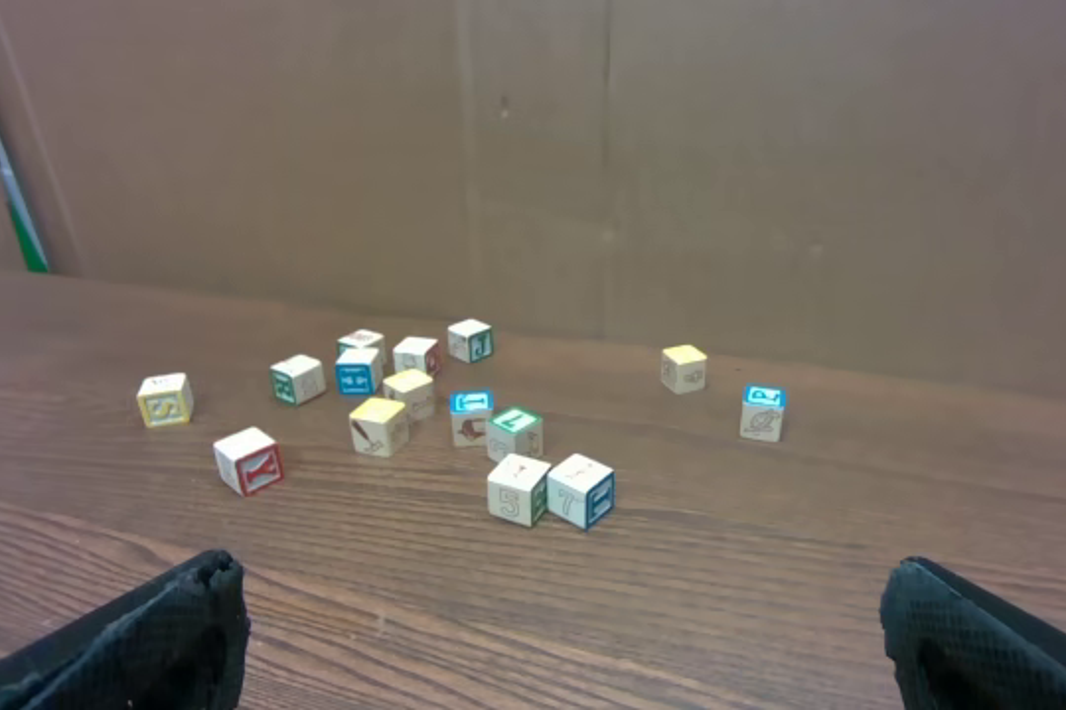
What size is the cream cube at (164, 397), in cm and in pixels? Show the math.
Actual span ≈ 3.9 cm
Opposite edges: (161, 375), (168, 424)
Span in pixels = √((168 - 161)² + (424 - 375)²) = 49 px
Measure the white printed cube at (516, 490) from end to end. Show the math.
Actual span ≈ 4.1 cm
Opposite edges: (514, 522), (520, 455)
Span in pixels = √((520 - 514)² + (522 - 455)²) = 67 px
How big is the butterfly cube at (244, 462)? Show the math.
Actual span ≈ 4.0 cm
Opposite edges: (220, 475), (277, 446)
Span in pixels = √((277 - 220)² + (475 - 446)²) = 64 px
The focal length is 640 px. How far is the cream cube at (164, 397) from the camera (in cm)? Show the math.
Depth = focal length · actual span / span in pixels = 640 · 3.9 / 49 = 50.9 cm
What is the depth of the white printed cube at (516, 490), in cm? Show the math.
Depth = focal length · actual span / span in pixels = 640 · 4.1 / 67 = 39.2 cm
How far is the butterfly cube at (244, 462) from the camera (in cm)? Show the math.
Depth = focal length · actual span / span in pixels = 640 · 4.0 / 64 = 40.0 cm
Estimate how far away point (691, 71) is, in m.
0.542
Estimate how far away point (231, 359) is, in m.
0.618
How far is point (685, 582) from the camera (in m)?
0.354
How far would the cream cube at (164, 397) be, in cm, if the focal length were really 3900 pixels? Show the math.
Depth = focal length · actual span / span in pixels = 3900 · 3.9 / 49 = 310.4 cm
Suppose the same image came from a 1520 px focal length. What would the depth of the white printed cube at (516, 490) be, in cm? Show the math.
Depth = focal length · actual span / span in pixels = 1520 · 4.1 / 67 = 93.0 cm
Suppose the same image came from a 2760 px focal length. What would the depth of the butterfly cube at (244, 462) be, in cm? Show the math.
Depth = focal length · actual span / span in pixels = 2760 · 4.0 / 64 = 172.5 cm
